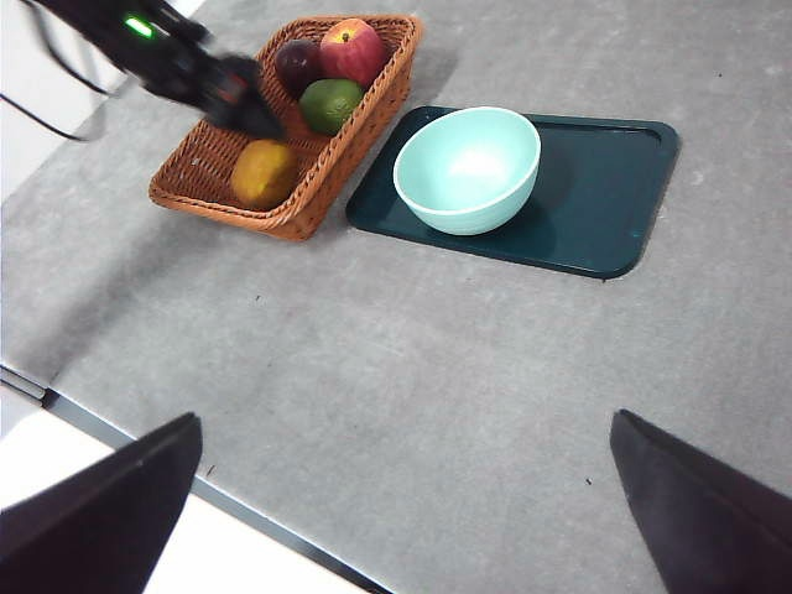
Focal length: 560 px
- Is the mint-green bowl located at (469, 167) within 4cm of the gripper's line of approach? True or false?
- false
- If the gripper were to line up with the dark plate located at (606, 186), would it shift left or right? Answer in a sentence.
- In the photo, the dark plate located at (606, 186) is found to the right of the gripper.
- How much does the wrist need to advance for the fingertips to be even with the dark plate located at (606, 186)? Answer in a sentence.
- Moving straight along its axis, the tool tip reaches the level of the dark plate located at (606, 186) after 14.2in.
